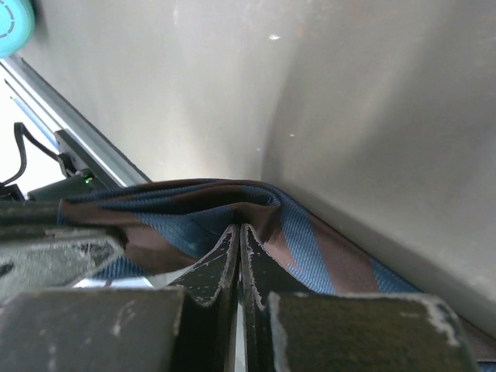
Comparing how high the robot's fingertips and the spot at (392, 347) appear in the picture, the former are higher.
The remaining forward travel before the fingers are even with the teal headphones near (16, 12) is 0.20 metres.
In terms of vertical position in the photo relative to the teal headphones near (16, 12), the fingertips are further down.
